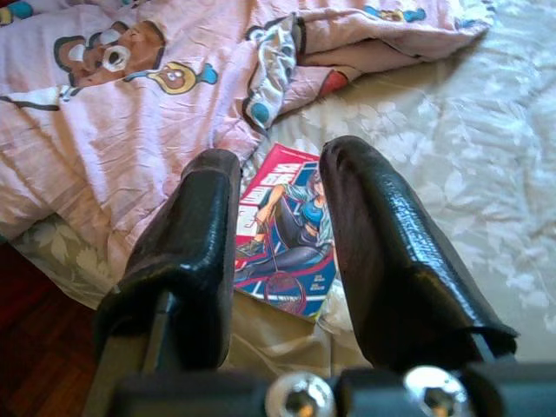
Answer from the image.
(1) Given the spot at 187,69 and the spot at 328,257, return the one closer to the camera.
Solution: The spot at 328,257.
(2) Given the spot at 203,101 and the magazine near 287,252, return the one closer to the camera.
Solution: The magazine near 287,252.
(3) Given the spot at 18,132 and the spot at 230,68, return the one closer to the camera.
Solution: The spot at 18,132.
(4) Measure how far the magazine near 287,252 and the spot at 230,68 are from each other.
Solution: 29.8 cm.
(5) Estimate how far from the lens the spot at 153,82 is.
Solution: 50.1 cm.
